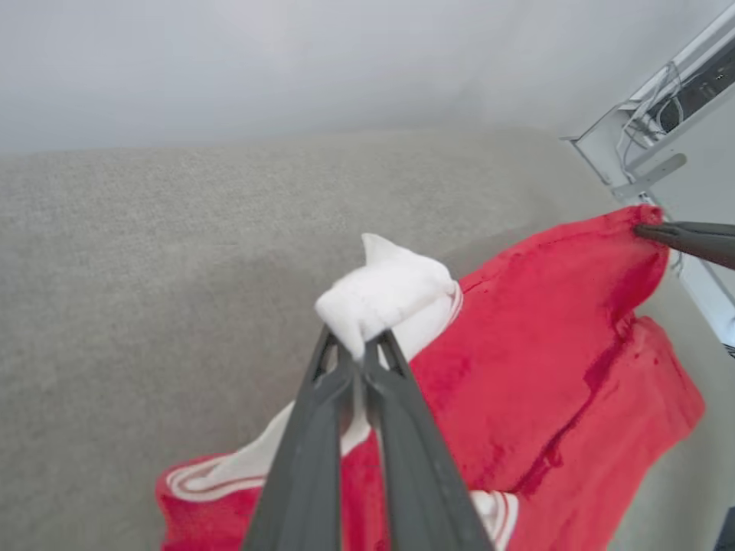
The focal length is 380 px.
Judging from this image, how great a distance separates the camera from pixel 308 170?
0.342 m

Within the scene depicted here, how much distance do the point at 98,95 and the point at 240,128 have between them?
0.145m

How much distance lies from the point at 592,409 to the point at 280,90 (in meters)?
0.436

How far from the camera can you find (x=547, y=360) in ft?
1.016

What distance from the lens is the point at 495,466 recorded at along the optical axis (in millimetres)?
250

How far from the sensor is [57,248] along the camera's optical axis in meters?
0.222

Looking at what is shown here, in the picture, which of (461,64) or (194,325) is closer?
(194,325)

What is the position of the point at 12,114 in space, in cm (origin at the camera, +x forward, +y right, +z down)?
(31.2, -31.6, -14.3)

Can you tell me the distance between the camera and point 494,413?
0.269 meters

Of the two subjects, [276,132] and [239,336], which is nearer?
[239,336]

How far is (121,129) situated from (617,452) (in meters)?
0.537

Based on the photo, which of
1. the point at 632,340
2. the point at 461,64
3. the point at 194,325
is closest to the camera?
the point at 194,325

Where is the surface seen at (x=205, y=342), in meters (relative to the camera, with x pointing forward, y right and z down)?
(0.226, -0.097, 0.040)

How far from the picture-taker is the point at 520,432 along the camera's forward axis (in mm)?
270

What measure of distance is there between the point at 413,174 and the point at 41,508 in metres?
0.371

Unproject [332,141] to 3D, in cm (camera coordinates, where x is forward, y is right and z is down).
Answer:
(37.5, -3.5, -13.4)

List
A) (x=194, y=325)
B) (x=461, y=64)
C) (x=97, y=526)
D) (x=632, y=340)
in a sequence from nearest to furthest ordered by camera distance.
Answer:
(x=97, y=526)
(x=194, y=325)
(x=632, y=340)
(x=461, y=64)

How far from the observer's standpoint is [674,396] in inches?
13.75

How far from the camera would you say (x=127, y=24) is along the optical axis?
11.64 inches

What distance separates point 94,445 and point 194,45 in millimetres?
337

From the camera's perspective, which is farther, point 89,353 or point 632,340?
point 632,340

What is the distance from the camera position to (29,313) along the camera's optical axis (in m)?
0.198

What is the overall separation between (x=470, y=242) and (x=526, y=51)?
36.6cm
